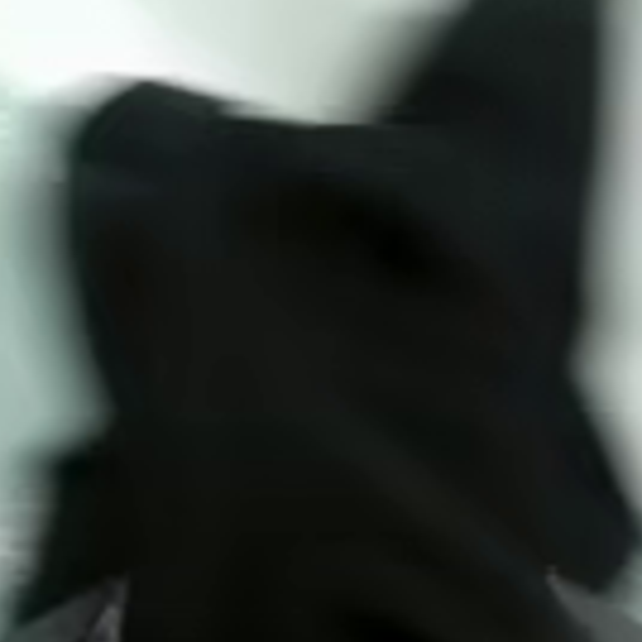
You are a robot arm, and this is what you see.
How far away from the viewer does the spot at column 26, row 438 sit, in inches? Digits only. 15.1
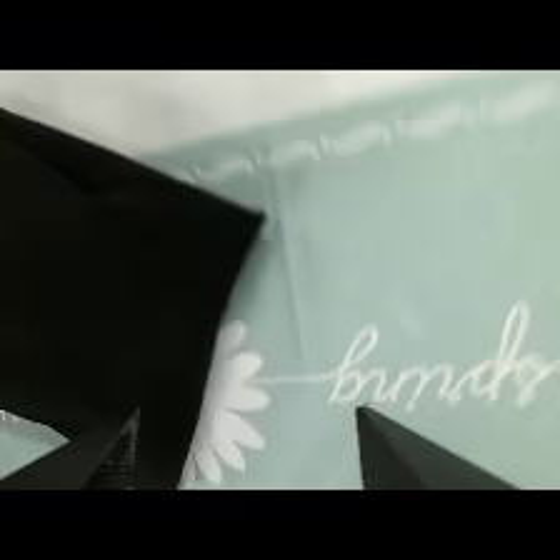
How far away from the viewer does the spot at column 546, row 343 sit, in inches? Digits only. 9.6
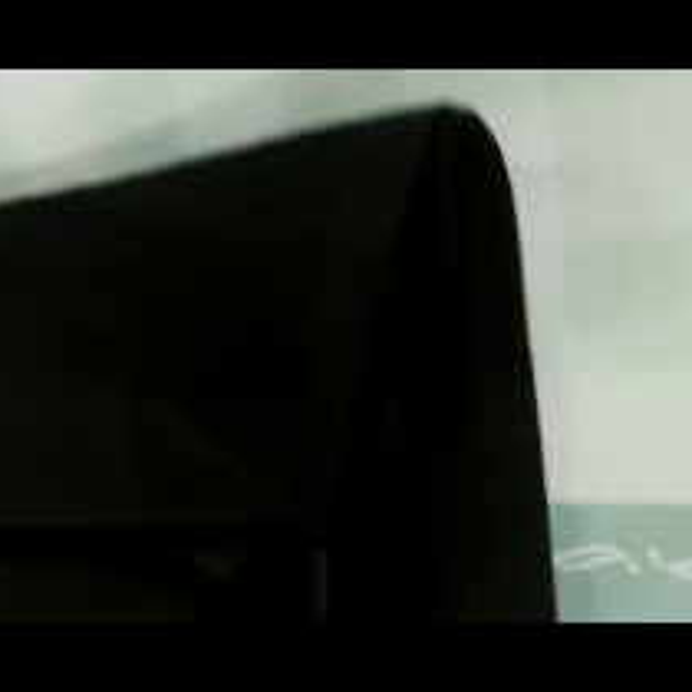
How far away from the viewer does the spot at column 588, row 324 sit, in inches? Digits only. 9.0
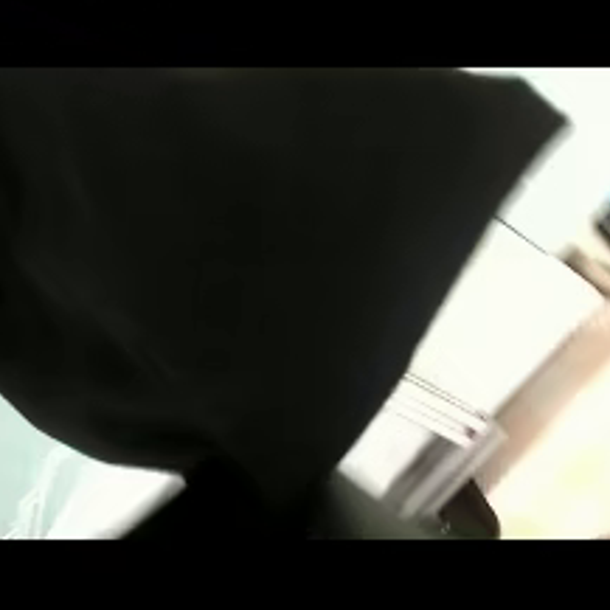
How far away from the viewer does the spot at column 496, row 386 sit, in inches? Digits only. 17.8
